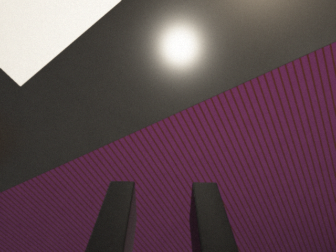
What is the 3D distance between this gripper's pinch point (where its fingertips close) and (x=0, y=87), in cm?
47.9

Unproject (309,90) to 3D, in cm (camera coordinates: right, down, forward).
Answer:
(69.2, -17.5, 125.8)

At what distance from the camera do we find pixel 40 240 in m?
1.812

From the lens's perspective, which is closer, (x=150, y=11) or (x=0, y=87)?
(x=150, y=11)

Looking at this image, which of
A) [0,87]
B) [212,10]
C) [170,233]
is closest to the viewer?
[212,10]

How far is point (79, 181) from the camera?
60.76 inches

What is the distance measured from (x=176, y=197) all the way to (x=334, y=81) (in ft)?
3.493

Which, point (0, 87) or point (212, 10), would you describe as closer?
point (212, 10)

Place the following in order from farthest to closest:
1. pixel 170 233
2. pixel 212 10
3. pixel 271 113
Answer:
pixel 170 233
pixel 271 113
pixel 212 10

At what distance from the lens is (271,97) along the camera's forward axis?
127.8 cm

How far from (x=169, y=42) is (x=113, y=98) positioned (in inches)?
5.62

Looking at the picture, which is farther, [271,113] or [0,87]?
[271,113]

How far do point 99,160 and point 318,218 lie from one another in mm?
1479

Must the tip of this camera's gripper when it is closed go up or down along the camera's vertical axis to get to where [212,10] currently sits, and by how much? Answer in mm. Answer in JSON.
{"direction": "up", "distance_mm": 207}

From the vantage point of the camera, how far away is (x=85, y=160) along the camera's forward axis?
1461mm

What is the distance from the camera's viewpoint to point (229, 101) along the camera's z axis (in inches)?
50.56

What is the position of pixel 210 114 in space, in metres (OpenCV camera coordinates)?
(0.216, -0.058, 1.322)

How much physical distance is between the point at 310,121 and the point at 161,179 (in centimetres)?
87.9

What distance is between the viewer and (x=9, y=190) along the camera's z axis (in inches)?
61.91

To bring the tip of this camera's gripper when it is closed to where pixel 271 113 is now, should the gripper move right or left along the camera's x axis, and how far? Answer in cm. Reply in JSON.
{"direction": "right", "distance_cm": 53.2}

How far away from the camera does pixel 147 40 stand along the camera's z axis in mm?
420

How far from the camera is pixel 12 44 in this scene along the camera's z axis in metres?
0.420

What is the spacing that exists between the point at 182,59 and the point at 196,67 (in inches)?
1.12

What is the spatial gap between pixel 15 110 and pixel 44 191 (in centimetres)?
127.2

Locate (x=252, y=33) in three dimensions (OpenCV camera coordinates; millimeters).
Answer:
(137, -149, 416)

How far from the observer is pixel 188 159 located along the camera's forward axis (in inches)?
57.68

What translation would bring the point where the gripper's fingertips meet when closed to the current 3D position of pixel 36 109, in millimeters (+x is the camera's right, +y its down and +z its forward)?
(-244, -58, 386)
